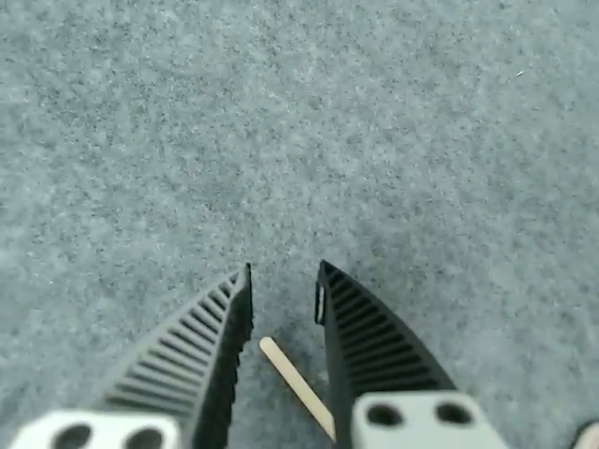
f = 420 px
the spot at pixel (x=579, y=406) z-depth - 197 millimetres
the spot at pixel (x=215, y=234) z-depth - 179 millimetres
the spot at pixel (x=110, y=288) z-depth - 164 millimetres
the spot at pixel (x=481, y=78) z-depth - 239 millimetres
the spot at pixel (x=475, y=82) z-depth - 237 millimetres
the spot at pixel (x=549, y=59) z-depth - 256 millimetres
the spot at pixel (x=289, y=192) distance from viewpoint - 192 millimetres
